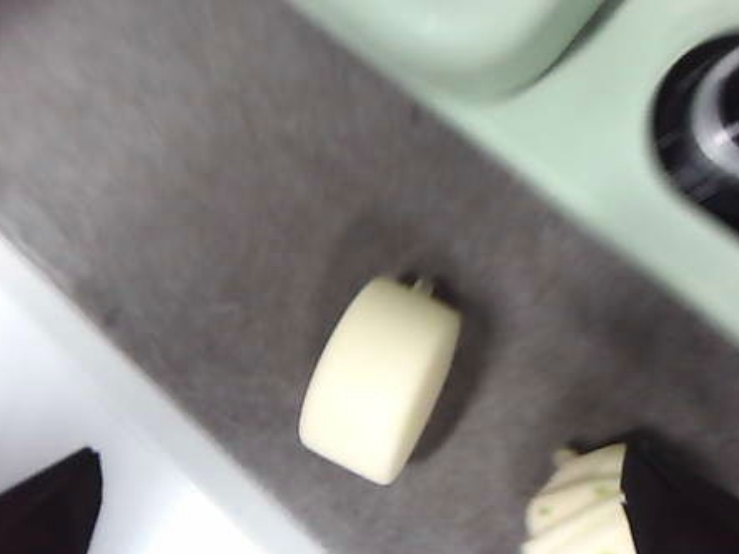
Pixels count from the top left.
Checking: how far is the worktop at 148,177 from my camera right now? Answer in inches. Around 11.8 in
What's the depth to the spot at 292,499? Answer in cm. Around 27.4 cm
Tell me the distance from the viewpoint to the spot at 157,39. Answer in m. Around 0.305 m
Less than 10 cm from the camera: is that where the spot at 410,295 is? No
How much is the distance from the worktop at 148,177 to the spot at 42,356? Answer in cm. Around 8.6 cm
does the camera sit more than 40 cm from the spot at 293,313 No
